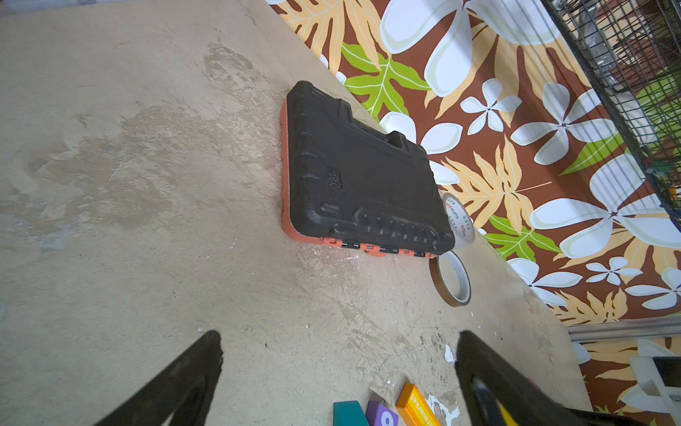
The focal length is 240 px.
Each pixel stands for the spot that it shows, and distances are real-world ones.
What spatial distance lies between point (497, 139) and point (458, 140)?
2.87 inches

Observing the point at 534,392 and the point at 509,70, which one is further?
the point at 509,70

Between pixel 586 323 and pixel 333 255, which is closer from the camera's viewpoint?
pixel 333 255

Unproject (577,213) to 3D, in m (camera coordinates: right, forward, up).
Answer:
(0.521, 0.524, -0.008)

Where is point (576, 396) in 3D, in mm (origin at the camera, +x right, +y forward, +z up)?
(535, 543, -395)

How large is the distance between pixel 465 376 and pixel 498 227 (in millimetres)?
630

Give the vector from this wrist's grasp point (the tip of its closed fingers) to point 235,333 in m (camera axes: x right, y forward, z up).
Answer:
(-0.084, 0.101, -0.043)

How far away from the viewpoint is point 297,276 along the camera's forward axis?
24.9cm

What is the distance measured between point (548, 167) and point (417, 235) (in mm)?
387

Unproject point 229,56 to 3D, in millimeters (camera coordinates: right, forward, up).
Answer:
(-147, 319, 190)

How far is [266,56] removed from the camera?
369 millimetres

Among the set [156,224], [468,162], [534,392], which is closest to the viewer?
[534,392]

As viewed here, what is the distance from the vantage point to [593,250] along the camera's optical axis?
0.56 metres

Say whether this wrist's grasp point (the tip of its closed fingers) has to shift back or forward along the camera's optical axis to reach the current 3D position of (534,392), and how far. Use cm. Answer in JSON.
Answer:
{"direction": "back", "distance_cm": 2.8}

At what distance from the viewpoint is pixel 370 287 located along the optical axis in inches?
11.93

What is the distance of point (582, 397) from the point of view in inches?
22.11

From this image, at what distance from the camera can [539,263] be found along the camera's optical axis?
25.04 inches

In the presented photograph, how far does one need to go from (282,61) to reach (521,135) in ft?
1.52

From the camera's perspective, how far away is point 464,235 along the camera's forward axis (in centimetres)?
45.7

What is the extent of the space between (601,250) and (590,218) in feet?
0.34

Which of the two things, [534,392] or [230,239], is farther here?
[230,239]

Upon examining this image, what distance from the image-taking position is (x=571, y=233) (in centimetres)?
55.6

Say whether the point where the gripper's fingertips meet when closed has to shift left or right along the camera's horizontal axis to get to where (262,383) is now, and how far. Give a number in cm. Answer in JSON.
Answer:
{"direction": "left", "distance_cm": 6.1}

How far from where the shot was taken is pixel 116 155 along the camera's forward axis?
0.20 meters

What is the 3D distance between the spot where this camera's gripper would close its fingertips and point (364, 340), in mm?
193

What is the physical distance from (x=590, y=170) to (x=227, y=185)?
2.109 feet

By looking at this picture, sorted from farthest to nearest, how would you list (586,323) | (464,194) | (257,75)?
(586,323)
(464,194)
(257,75)
